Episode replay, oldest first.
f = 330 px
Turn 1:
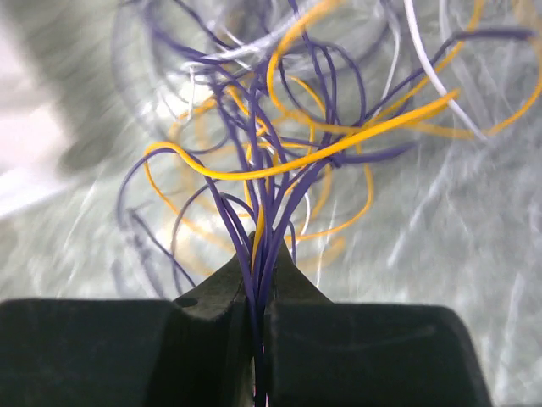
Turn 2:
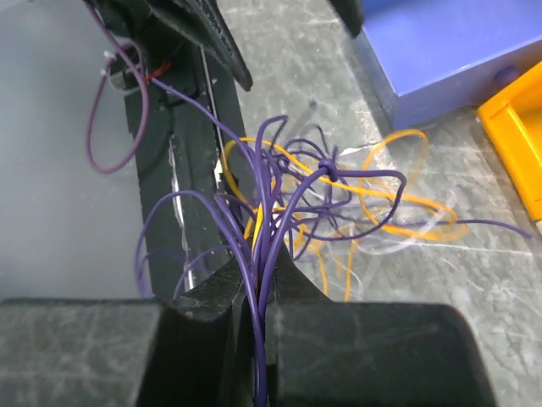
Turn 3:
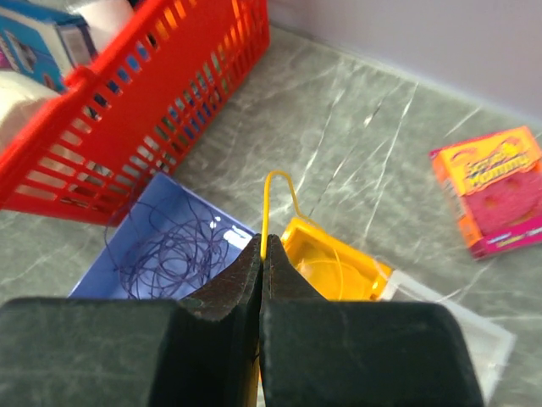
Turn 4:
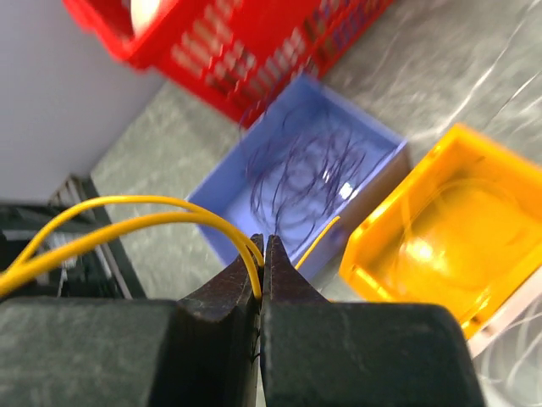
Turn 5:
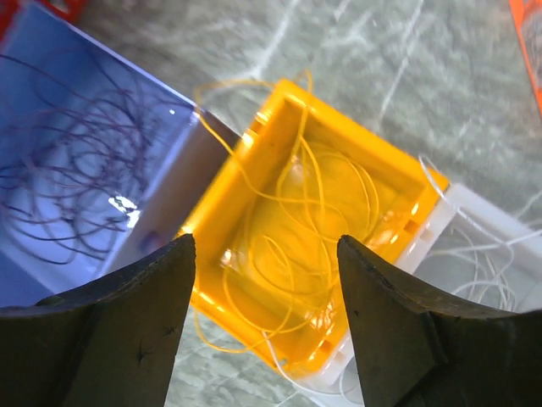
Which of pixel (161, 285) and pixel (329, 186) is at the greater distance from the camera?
I'd go with pixel (329, 186).
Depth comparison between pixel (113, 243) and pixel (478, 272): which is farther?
Pixel (113, 243) is the more distant one.
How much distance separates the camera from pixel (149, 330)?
Roughly 0.096 m from the viewpoint.
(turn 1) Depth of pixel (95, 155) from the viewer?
The depth is 0.223 m.
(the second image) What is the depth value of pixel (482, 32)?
The camera is 0.371 m from pixel (482, 32).
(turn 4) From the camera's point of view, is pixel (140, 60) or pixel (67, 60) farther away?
The more distant is pixel (67, 60).
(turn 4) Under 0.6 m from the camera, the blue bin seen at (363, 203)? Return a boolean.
true
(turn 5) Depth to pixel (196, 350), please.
0.297 m or so.
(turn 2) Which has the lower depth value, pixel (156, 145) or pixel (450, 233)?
It looks like pixel (450, 233) is nearer.
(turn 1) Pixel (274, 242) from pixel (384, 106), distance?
Around 0.107 m, point to point.
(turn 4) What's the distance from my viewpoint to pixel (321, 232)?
The depth is 0.330 m.
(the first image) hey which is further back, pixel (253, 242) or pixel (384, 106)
Pixel (384, 106) is more distant.
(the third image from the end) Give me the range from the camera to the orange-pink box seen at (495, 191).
The depth is 0.386 m.
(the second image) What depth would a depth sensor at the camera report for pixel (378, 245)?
I'd estimate 0.349 m.
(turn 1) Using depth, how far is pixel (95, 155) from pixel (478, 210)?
Around 0.246 m.
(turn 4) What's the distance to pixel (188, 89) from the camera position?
The camera is 0.349 m from pixel (188, 89).
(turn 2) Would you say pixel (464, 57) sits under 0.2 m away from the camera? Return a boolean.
false
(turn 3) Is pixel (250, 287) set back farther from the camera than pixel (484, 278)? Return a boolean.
false
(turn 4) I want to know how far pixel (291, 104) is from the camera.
Depth: 0.427 m.
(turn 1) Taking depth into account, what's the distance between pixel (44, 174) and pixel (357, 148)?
It's about 0.178 m.
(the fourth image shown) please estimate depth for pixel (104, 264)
Around 0.570 m.
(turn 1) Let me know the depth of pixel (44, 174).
It's roughly 0.185 m from the lens.
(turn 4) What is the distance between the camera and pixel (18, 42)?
Looks like 0.509 m.
